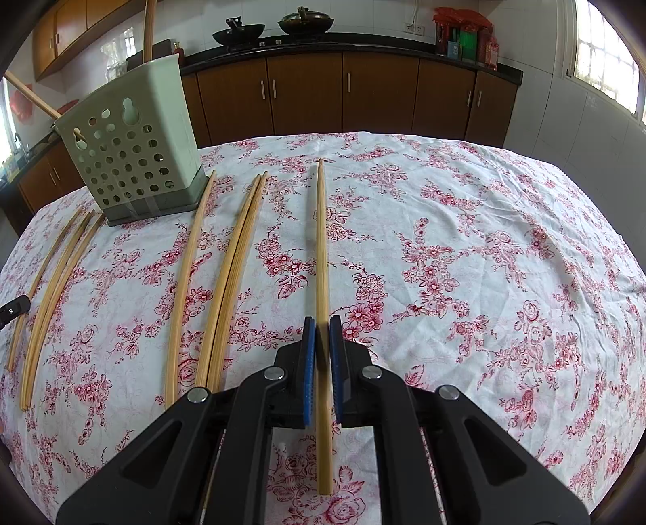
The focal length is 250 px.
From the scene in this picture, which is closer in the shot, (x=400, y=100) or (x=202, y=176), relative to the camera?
(x=202, y=176)

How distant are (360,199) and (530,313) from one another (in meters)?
0.162

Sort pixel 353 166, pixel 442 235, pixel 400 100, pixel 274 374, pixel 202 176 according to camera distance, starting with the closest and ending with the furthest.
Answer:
pixel 274 374 → pixel 442 235 → pixel 202 176 → pixel 353 166 → pixel 400 100

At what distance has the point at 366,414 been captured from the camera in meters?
0.062

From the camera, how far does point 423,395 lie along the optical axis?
67 millimetres

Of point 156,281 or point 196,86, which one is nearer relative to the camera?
point 156,281

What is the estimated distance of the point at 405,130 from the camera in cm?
122.3

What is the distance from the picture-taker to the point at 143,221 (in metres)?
0.197

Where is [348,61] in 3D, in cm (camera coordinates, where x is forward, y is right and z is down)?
(92.1, 12.5, -97.7)

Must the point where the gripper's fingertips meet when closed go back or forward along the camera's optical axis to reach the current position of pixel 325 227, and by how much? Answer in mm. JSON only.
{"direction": "forward", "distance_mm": 48}

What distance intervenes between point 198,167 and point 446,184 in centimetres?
24.8

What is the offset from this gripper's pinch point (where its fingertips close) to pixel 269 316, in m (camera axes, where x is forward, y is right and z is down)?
(0.004, -0.030, -0.007)

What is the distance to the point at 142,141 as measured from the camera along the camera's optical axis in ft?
0.465

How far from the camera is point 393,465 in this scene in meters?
0.039

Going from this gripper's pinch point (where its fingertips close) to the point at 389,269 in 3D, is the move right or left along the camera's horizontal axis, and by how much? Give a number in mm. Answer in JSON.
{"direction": "right", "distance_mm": 41}

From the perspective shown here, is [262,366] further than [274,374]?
Yes

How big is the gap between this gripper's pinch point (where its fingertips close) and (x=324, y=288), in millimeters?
25

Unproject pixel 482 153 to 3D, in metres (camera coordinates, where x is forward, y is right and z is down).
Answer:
(0.292, 0.240, -0.163)

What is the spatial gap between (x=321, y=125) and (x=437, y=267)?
50.18 inches

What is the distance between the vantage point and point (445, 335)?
121 millimetres

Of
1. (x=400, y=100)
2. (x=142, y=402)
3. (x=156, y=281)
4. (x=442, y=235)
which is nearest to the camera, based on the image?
(x=142, y=402)

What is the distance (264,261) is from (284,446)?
11.2 centimetres

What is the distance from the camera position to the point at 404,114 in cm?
114.5

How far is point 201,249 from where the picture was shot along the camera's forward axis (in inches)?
6.61

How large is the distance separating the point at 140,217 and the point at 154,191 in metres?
0.038

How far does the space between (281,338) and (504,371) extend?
0.415 ft

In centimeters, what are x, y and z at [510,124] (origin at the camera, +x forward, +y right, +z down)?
(110.9, 125.0, -91.3)
